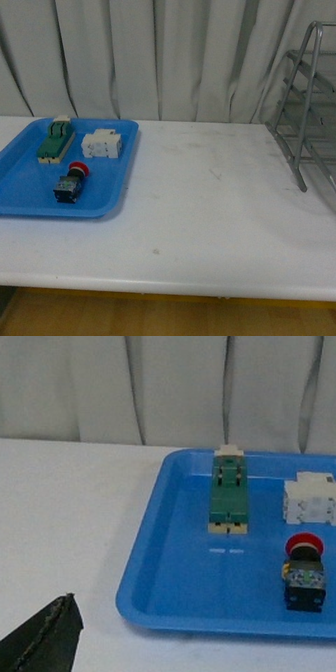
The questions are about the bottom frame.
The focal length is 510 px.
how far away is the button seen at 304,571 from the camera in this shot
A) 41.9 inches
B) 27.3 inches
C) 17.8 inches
C)
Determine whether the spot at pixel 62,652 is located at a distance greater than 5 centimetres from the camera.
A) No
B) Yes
B)
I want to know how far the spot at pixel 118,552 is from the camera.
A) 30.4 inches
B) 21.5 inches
B)
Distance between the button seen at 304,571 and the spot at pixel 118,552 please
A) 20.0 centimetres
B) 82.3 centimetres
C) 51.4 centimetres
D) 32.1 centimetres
A)
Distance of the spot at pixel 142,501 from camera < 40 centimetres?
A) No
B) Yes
A)
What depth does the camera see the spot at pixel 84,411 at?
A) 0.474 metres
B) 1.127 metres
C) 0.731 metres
C)
